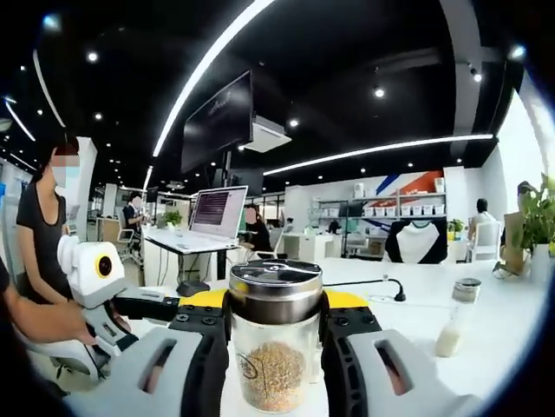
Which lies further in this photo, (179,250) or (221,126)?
(221,126)

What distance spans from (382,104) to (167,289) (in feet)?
11.509

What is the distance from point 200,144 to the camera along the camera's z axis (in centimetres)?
81.6

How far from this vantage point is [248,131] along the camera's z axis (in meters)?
0.595

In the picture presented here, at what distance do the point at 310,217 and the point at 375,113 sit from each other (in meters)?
3.711

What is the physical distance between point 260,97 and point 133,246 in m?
3.709

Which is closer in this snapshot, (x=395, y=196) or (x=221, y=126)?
(x=221, y=126)

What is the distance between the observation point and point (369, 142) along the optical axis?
3658 millimetres

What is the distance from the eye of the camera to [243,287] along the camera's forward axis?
83 mm

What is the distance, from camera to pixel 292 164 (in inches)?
188.78

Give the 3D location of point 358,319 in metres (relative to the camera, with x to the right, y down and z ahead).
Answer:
(0.037, 0.050, 0.066)

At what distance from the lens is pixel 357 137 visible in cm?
359.4

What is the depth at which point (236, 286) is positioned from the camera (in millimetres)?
87

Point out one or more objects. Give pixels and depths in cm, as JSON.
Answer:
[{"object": "seasoning bottle", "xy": [272, 347], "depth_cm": 7.7}]

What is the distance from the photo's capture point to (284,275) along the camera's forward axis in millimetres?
92

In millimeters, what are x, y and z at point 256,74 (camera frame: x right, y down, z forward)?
(-283, -1941, 2124)

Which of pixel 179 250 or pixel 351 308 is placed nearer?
pixel 351 308

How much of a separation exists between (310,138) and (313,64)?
82.39 inches
